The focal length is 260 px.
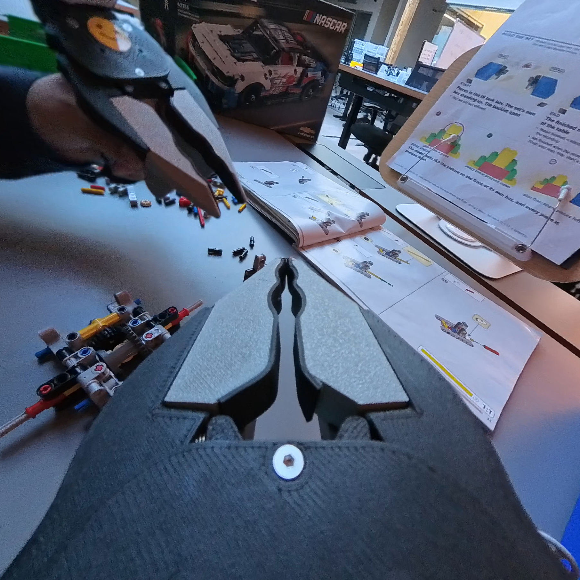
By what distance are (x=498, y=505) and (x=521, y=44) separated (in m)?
0.580

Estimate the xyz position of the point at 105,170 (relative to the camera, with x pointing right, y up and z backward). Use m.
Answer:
(-0.181, 0.117, -0.247)

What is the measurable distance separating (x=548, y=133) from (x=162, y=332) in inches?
20.36

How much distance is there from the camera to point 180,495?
0.046 metres

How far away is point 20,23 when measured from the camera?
1.457 ft

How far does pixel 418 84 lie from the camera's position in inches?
88.62

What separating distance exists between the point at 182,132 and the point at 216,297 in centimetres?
14.6

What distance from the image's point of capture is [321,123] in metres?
0.693

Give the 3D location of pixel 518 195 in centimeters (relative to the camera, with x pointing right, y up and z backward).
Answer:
(31.0, 13.0, -35.2)

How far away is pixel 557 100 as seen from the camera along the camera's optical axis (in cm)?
33.7

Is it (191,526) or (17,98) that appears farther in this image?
(17,98)

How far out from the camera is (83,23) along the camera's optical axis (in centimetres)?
17.0

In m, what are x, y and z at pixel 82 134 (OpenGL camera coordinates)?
(-0.168, 0.126, -0.203)

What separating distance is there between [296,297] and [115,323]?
15.3cm

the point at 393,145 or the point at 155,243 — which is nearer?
the point at 155,243

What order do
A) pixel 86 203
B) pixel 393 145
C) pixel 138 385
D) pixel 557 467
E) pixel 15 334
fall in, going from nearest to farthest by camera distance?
pixel 138 385 < pixel 15 334 < pixel 557 467 < pixel 86 203 < pixel 393 145

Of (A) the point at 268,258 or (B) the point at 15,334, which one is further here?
(A) the point at 268,258

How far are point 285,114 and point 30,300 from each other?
705 mm

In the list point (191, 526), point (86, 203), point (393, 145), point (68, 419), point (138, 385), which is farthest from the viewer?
point (393, 145)

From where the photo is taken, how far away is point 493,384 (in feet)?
0.840

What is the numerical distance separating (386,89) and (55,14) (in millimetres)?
2243

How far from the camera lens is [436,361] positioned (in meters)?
0.258

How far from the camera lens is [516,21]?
1.217 feet
